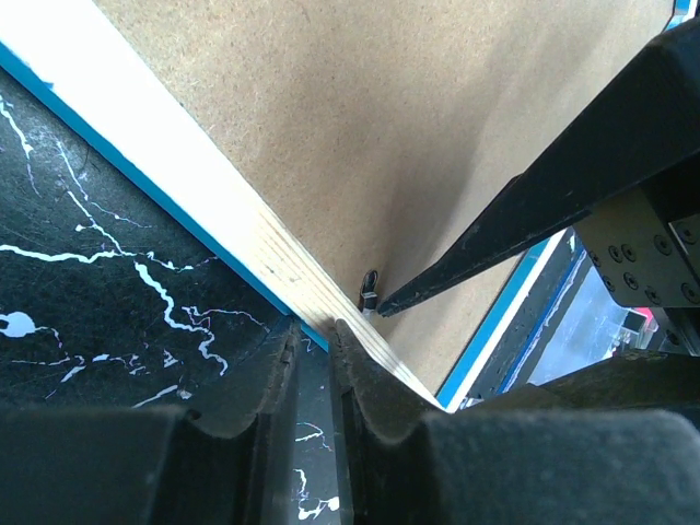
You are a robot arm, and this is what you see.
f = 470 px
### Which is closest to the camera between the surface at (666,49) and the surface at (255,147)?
The surface at (666,49)

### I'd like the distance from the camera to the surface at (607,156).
Roughly 109 millimetres

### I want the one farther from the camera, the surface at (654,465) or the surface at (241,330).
The surface at (241,330)

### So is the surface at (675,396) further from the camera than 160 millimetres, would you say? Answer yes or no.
No

